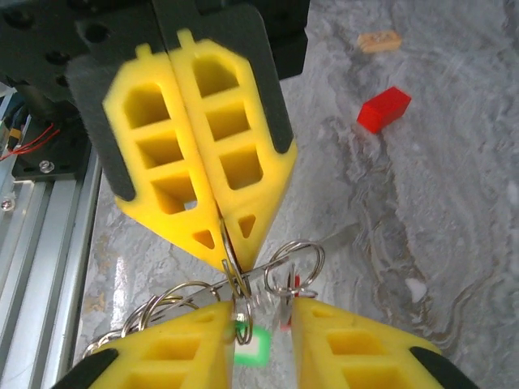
### I need to line up with the red block at (386, 107). How far sideways?
A. 5.9 in right
B. 5.9 in left
A. 5.9 in right

### how far do the fingers have to go forward to get to the red block at (386, 107)
A. 59.2 in
B. 12.4 in
C. 27.1 in
B. 12.4 in

